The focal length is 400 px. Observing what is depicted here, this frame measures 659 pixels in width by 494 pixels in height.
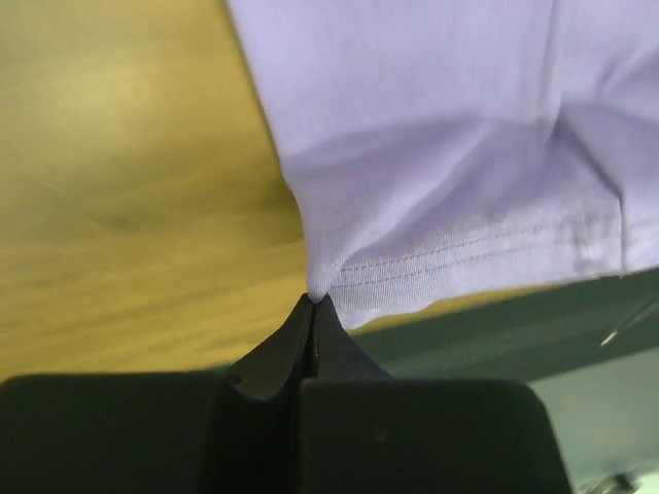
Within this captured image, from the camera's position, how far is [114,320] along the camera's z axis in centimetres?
19.8

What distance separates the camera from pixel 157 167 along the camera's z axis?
0.152 metres

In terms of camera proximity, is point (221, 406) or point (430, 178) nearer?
point (221, 406)

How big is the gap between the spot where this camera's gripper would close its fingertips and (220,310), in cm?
8.1

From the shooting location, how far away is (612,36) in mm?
157

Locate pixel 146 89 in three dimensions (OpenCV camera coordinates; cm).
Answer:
(-6.2, -5.5, 13.3)

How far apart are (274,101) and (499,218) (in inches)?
4.22

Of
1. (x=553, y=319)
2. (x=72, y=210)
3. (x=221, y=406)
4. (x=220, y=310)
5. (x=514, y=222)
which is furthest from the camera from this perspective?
(x=553, y=319)

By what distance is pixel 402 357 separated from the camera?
0.279 metres

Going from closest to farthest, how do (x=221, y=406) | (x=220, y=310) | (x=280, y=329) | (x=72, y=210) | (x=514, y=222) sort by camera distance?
(x=221, y=406)
(x=280, y=329)
(x=72, y=210)
(x=514, y=222)
(x=220, y=310)

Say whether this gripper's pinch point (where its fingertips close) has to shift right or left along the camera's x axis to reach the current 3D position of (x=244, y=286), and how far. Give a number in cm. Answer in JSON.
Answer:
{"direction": "left", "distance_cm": 3.8}

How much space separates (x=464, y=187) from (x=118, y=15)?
0.465 feet

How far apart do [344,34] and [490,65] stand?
0.061 m

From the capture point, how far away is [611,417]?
0.461m

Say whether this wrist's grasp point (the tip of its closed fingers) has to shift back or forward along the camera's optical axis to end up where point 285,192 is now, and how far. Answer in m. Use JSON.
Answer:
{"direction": "forward", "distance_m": 0.022}

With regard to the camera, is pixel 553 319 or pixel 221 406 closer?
pixel 221 406

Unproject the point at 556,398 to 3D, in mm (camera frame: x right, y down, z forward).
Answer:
(219, 142, 389)

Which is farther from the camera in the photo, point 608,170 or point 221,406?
point 608,170

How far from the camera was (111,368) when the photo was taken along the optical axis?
233 mm

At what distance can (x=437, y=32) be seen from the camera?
14.2 centimetres

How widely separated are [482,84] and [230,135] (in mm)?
102

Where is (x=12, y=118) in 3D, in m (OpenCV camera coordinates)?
(-0.104, -0.044, 0.130)

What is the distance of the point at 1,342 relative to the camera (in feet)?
0.626

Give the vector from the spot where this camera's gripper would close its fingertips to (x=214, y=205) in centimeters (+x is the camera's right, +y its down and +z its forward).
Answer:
(-4.3, -3.6, 1.8)

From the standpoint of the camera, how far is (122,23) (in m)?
0.120

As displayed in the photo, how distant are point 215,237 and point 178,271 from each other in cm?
2.6

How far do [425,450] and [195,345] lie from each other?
0.214 m
